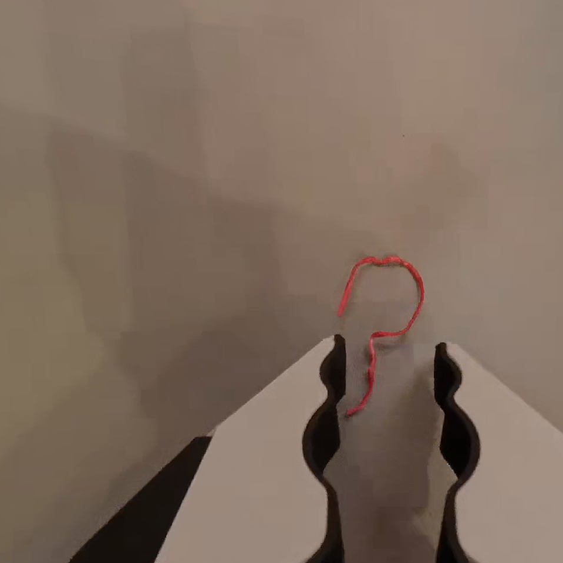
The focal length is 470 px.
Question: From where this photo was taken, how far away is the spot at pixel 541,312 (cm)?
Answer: ~15.1 cm

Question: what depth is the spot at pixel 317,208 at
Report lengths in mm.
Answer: ~176 mm

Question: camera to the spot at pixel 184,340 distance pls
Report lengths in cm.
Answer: ~16.6 cm

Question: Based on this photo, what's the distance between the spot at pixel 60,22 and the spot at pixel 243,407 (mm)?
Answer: ~171 mm

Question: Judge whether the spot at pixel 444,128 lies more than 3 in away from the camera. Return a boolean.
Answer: true

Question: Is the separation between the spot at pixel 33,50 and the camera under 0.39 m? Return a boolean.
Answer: true

